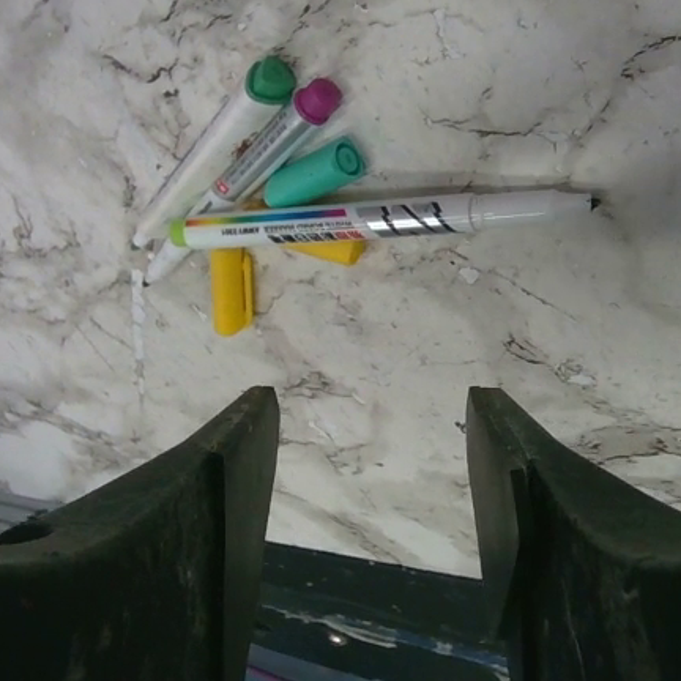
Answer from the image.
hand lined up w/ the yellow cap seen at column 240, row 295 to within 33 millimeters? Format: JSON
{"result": false}
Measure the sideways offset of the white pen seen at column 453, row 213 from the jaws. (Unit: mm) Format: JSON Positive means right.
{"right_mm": 19}
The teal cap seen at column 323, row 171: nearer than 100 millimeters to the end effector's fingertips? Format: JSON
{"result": true}
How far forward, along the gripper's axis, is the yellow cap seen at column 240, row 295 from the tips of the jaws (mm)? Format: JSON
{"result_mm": 81}
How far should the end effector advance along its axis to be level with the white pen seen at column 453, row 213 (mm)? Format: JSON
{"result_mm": 49}
